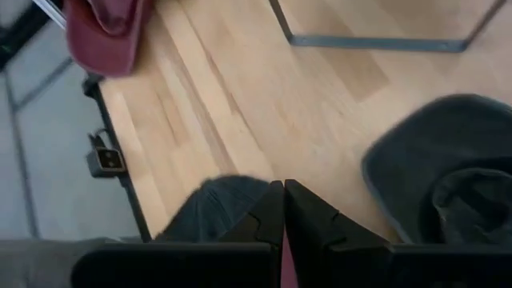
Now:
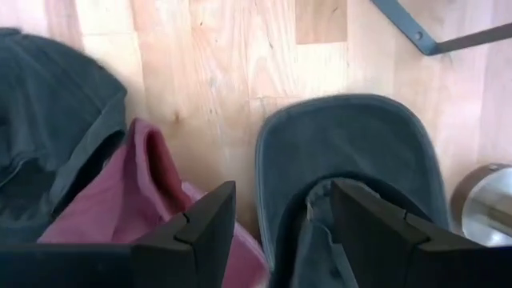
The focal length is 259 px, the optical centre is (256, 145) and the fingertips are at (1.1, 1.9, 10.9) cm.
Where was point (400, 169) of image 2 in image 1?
[503, 139]
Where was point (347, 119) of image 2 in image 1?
[426, 127]
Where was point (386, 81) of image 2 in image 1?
[441, 86]
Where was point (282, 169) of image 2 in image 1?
[396, 189]
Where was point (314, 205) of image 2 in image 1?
[445, 207]
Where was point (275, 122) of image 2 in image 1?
[370, 157]
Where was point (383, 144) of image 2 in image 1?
[474, 130]
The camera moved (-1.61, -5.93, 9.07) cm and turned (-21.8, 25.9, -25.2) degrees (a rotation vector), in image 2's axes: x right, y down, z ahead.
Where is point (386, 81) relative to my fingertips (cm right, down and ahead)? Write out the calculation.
Same point in image 1: (441, 86)
Lens distortion: small
Corrected for the turn = (441, 86) rotated by (21.8, -25.9, 25.2) degrees = (338, 52)
Shift in x = 338 − 386 = -48 px
Pixels from centre = 338 − 256 = 82 px
Depth = (focal length × move right − pixels from centre × move ahead) / shift = (259 × (-1.61) − 82 × 9.07) / (-48) = (-416.99 − 743.74) / (-48) = -1160.73 / (-48) = 24.2 cm
Right of the camera = (x − centre x) × depth / focal length = (386 − 256) × 24.2 / 259 = 12.1 cm
Down from the camera = (y − centre y) × depth / focal length = (81 − 145) × 24.2 / 259 = -6.0 cm
From the fingertips = (right, down, depth) − fingertips = (12.1, -6.0, 24.2) − (1.1, 1.9, 10.9) = (11.0, -7.9, 13.3) cm
Between the fingers? no
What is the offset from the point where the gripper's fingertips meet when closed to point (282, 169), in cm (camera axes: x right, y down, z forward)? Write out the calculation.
Same point in image 1: (396, 189)
Lens distortion: small
Corrected for the turn = (396, 189) rotated by (21.8, -25.9, 25.2) degrees = (261, 116)
Shift in y = 116 − 169 = -53 px
Pixels from centre = 116 − 145 = -29 px
Depth = (focal length × move down − pixels from centre × move ahead) / shift = (259 × (-5.93) − (-29) × 9.07) / (-53) = (-1535.87 − (-263.03)) / (-53) = -1272.84 / (-53) = 24.0 cm
Right of the camera = (x − centre x) × depth / focal length = (282 − 256) × 24.0 / 259 = 2.4 cm
Down from the camera = (y − centre y) × depth / focal length = (169 − 145) × 24.0 / 259 = 2.2 cm
From the fingertips = (right, down, depth) − fingertips = (2.4, 2.2, 24.0) − (1.1, 1.9, 10.9) = (1.3, 0.3, 13.1) cm
Between the fingers? no
